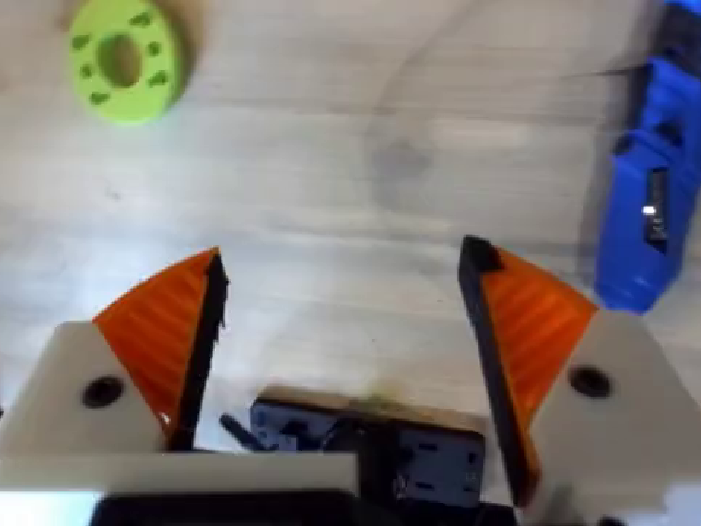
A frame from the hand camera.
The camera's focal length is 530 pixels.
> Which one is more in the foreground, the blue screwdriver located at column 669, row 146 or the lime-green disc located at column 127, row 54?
The nearer one is the blue screwdriver.
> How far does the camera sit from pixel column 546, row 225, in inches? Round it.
It's roughly 15 inches from the lens.
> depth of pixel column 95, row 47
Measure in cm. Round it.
39 centimeters, roughly.
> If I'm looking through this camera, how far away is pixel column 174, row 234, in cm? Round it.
Its depth is about 44 centimeters.
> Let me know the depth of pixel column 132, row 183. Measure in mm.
It's roughly 434 millimeters from the lens.
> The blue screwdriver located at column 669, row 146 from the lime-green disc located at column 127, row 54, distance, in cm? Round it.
Around 37 centimeters, point to point.
